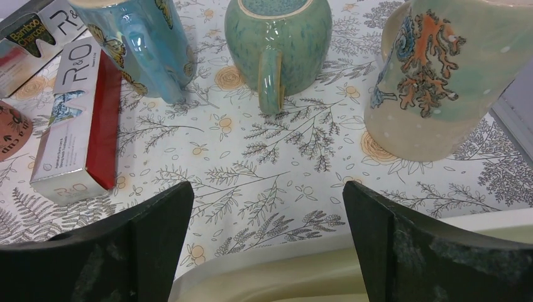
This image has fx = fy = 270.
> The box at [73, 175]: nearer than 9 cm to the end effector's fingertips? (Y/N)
N
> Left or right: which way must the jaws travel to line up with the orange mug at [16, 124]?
left
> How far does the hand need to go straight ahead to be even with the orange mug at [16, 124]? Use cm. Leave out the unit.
12.8
